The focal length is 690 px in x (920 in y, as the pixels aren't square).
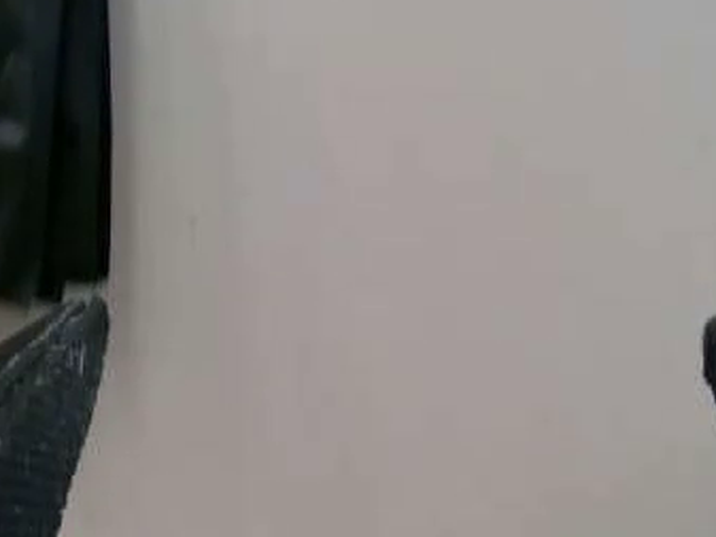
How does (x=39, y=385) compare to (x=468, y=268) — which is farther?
(x=468, y=268)

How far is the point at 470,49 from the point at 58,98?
0.31 meters

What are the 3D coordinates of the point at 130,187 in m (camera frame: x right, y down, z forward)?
(-0.183, -0.048, 0.545)

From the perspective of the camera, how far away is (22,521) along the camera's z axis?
87mm

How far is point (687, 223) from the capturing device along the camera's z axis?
0.58 metres

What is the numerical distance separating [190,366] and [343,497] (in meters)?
0.15

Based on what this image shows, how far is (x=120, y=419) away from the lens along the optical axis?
0.56 metres

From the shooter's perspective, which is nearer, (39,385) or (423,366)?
(39,385)

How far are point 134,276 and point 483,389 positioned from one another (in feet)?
0.97

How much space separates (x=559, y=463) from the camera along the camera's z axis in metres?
0.59

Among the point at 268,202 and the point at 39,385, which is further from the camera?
the point at 268,202

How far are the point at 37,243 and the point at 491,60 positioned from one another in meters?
0.36

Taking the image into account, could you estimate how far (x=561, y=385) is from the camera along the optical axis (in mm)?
584

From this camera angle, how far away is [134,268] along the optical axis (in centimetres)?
55.0

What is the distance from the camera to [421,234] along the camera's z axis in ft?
1.85

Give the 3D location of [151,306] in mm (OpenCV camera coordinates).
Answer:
(-168, 24, 552)

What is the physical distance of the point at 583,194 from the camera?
0.57m

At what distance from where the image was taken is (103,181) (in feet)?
1.62

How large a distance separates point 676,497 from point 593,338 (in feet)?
0.43

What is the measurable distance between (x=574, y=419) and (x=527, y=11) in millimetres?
253

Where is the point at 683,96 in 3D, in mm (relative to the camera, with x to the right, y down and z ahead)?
(259, -102, 571)
